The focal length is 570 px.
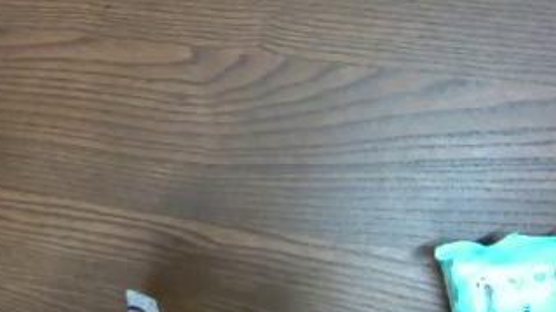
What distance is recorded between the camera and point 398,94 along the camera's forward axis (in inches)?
15.56

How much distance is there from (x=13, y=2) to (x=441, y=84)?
31.5 cm

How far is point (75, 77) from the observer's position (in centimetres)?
40.5

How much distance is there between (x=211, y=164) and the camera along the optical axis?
0.393 m

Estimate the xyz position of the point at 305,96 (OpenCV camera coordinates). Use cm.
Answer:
(1.7, -4.0, 39.7)

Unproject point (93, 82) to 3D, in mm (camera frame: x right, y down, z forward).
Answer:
(-135, -54, 404)

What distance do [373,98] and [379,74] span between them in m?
0.017

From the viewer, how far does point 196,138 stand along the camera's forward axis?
1.299 ft

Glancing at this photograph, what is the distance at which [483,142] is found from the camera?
0.389 meters

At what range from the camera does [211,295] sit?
1.253 feet

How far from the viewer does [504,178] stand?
15.17 inches

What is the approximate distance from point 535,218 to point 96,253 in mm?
293

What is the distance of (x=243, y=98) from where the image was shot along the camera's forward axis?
1.308 ft

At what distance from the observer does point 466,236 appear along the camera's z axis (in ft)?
1.250

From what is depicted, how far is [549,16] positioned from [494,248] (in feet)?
0.525

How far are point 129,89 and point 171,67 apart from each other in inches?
1.35

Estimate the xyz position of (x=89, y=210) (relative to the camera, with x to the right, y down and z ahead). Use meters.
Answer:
(-0.136, 0.039, 0.392)

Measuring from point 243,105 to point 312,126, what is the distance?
50 mm
